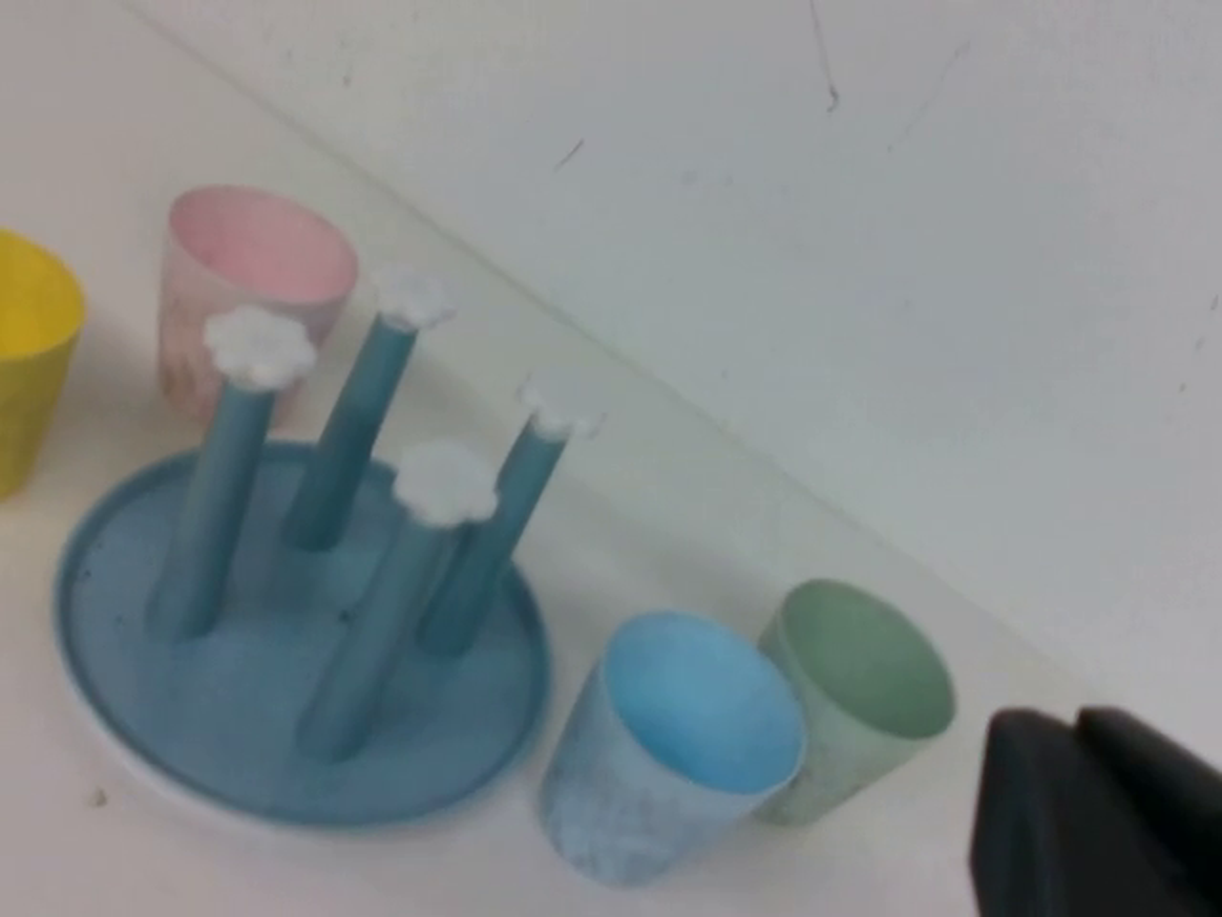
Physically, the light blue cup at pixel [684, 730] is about 10.1 cm in length.
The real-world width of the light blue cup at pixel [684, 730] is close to 6.4 cm.
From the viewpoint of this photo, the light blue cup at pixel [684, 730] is 42.8 cm away.
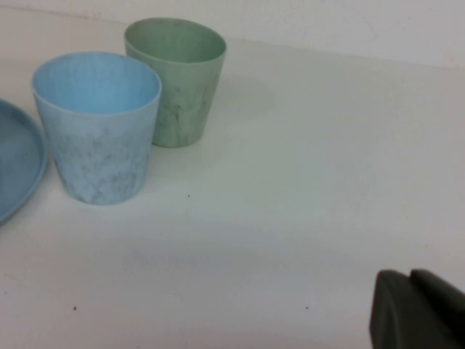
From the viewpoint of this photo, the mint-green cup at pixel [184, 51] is 38.1 cm away.
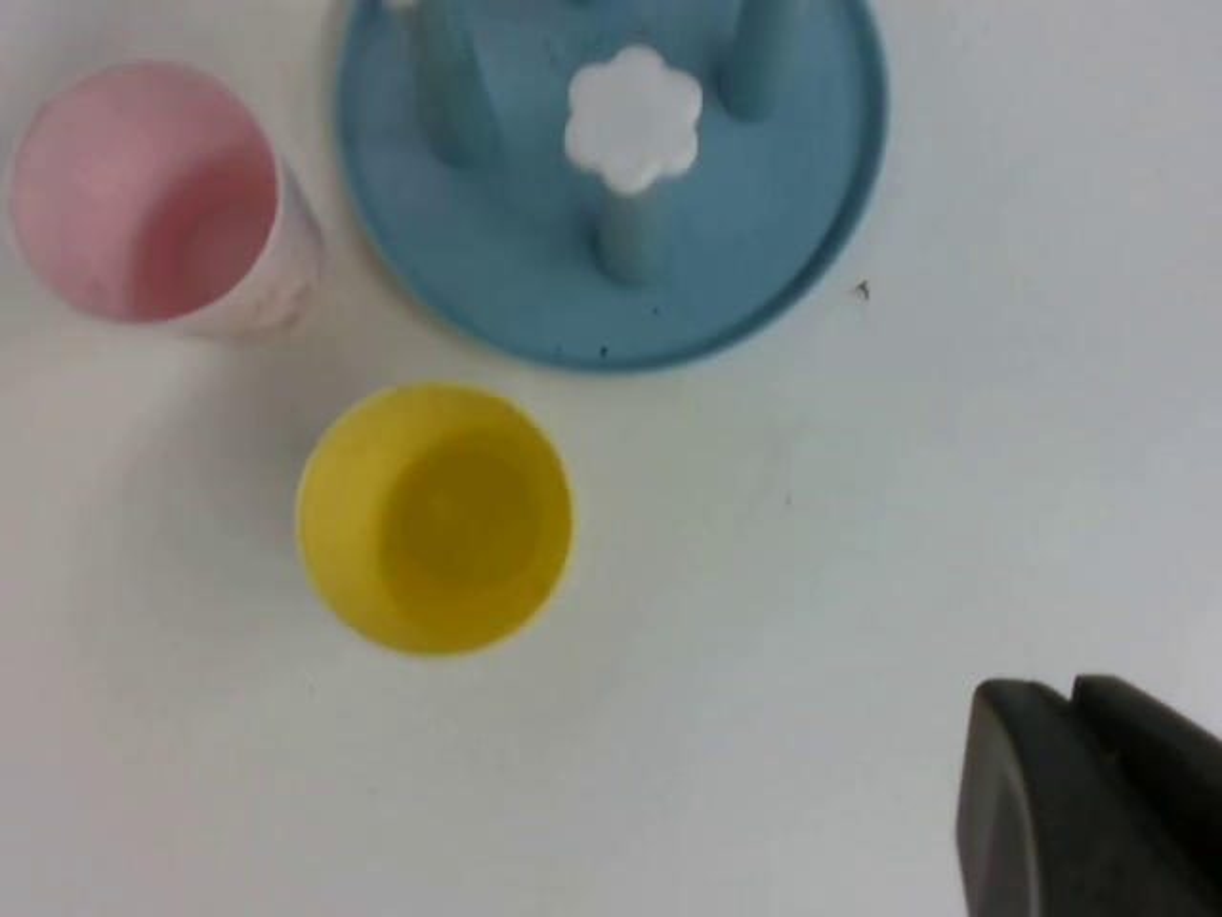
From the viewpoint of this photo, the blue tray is 41.8 cm away.
